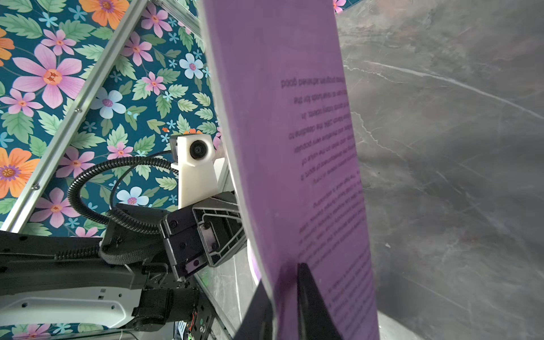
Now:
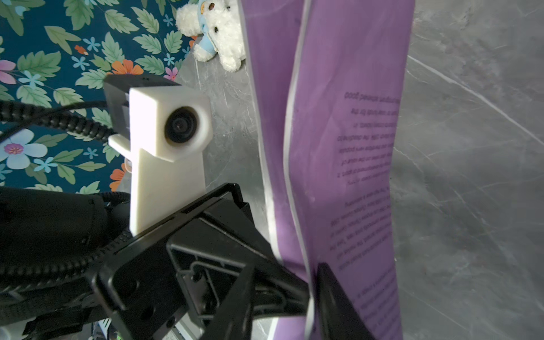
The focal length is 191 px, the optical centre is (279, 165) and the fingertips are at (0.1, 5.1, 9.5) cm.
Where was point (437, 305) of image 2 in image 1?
[432, 285]
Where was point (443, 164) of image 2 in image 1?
[424, 149]
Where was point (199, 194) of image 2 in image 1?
[214, 191]
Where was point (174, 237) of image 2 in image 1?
[195, 204]
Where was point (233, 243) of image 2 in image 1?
[221, 202]
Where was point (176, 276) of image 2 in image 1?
[197, 228]
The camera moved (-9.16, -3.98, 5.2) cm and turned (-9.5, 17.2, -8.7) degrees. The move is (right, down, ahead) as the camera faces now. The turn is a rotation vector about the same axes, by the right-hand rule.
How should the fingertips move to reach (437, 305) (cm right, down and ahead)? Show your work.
In image 1: (432, 285)
Lens distortion: small
Corrected for the turn = (432, 285) rotated by (9.5, -17.2, 8.7) degrees = (334, 244)
Parallax in x = 334 - 437 = -103 px
Pixels from centre = 334 - 279 = 55 px
Depth = (focal length * move right - pixels from centre * move ahead) / parallax = (191 * (-9.16) - 55 * 5.2) / (-103) = (-1749.56 - 286) / (-103) = -2035.56 / (-103) = 19.8 cm
Right of the camera: about 16.4 cm
Down from the camera: about 13.6 cm
Offset = (right, down, depth) - fingertips = (16.4, 13.6, 19.8) - (0.1, 5.1, 9.5) = (16.3, 8.5, 10.3) cm
Is that point where the fingertips would close? no
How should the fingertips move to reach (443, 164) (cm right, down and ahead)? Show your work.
In image 1: (424, 149)
Lens distortion: small
Corrected for the turn = (424, 149) rotated by (9.5, -17.2, 8.7) degrees = (353, 137)
Parallax in x = 353 - 443 = -90 px
Pixels from centre = 353 - 279 = 74 px
Depth = (focal length * move right - pixels from centre * move ahead) / parallax = (191 * (-9.16) - 74 * 5.2) / (-90) = (-1749.56 - 384.8) / (-90) = -2134.36 / (-90) = 23.7 cm
Right of the camera = (x - centre x) * depth / focal length = (443 - 279) * 23.7 / 191 = 20.3 cm
Down from the camera = (y - centre y) * depth / focal length = (164 - 165) * 23.7 / 191 = -0.1 cm
Offset = (right, down, depth) - fingertips = (20.3, -0.1, 23.7) - (0.1, 5.1, 9.5) = (20.2, -5.2, 14.2) cm
Is that point where the fingertips would close? no
